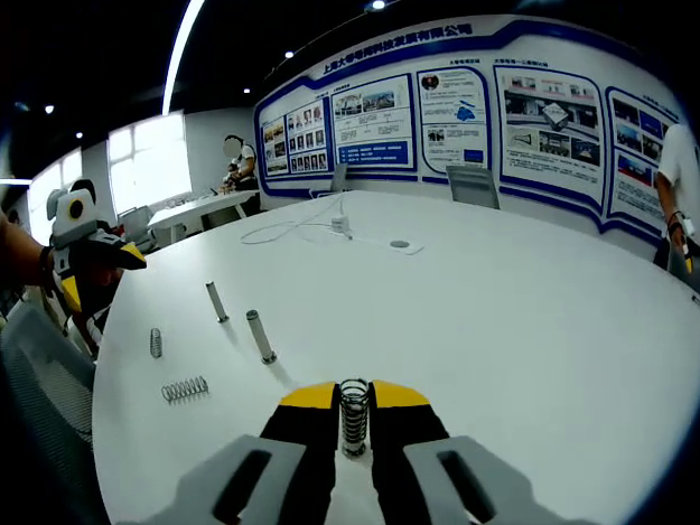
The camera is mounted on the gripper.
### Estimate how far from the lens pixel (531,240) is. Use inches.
18.5

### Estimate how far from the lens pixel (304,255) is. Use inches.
18.0

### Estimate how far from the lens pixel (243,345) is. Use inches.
9.2

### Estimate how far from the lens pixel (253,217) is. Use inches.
34.3

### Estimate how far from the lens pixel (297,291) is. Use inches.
13.2

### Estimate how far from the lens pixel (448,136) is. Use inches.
70.0

